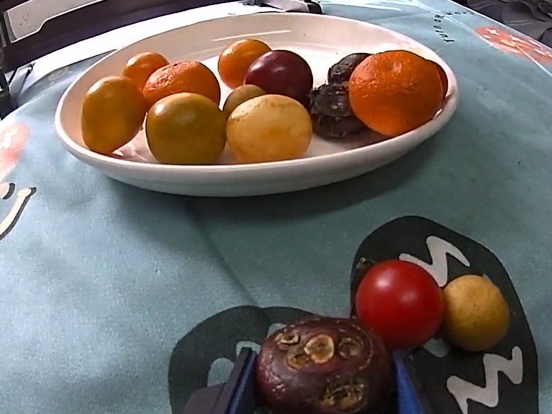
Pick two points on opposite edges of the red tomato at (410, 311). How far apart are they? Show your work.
Actual size ≈ 3.1 cm
Opposite edges: (369, 270), (433, 335)
Size in pixels = √((433 − 369)² + (335 − 270)²) = 91 px
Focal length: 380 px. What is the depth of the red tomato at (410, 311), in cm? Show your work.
Distance from the camera = focal length × actual size ÷ size in pixels = 380 × 3.1 ÷ 91 = 12.9 cm
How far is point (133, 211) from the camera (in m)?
0.17
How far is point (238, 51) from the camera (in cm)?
21.2
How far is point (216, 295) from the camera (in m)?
0.14
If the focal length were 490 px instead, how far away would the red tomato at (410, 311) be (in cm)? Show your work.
Distance from the camera = focal length × actual size ÷ size in pixels = 490 × 3.1 ÷ 91 = 16.7 cm
